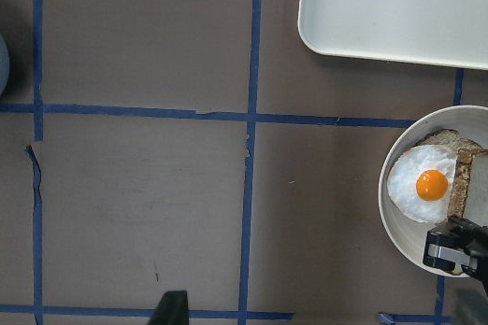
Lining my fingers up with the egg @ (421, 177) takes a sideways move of 0.143 m to the right.
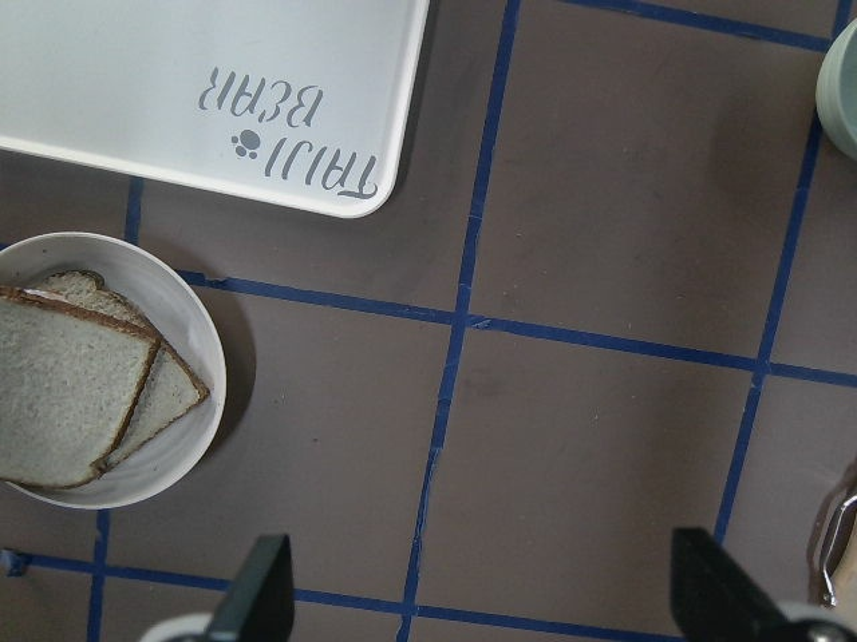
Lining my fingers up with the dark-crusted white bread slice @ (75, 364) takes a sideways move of 0.264 m to the left.
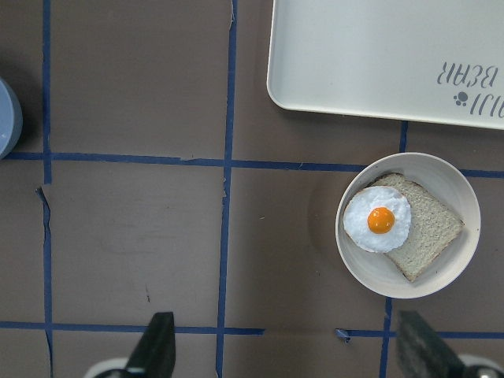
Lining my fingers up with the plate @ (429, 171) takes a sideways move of 0.227 m to the right.
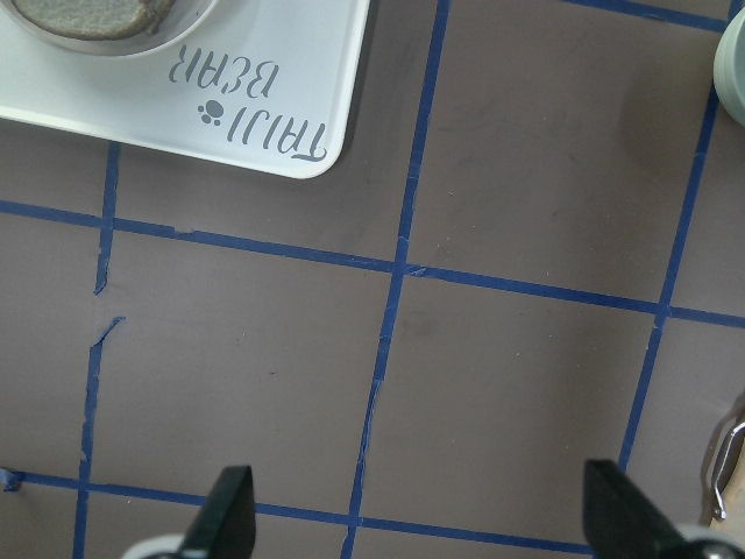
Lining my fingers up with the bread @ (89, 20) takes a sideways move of 0.225 m to the left.
